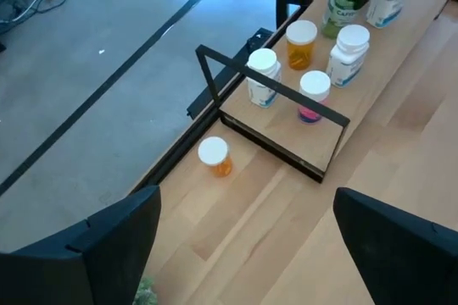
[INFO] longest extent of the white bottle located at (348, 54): 3.5 in
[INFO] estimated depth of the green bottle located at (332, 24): 17.8 in
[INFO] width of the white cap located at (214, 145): 1.7 in
